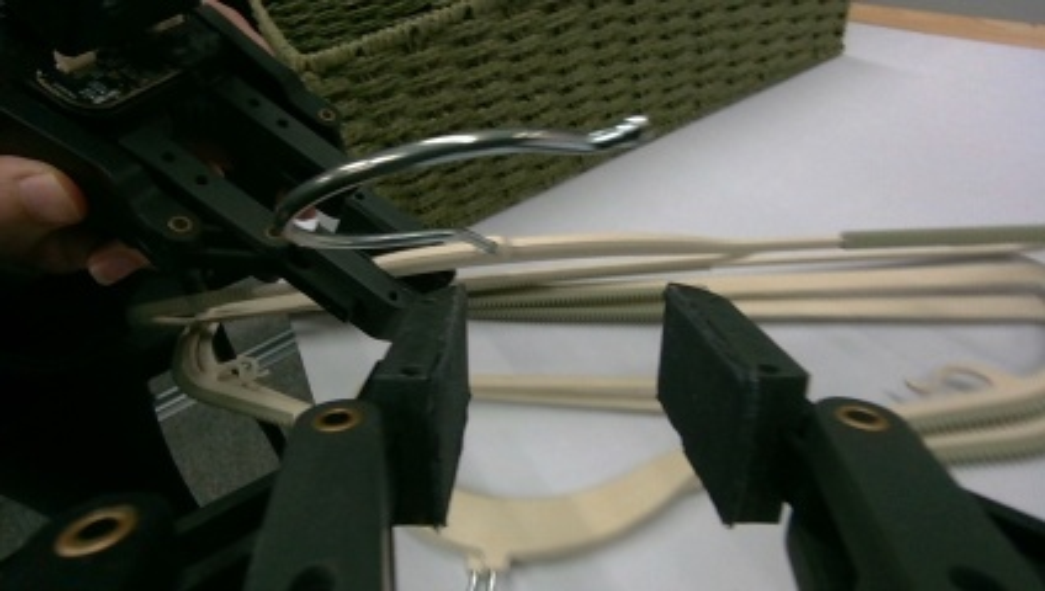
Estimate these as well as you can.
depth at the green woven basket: 11 inches
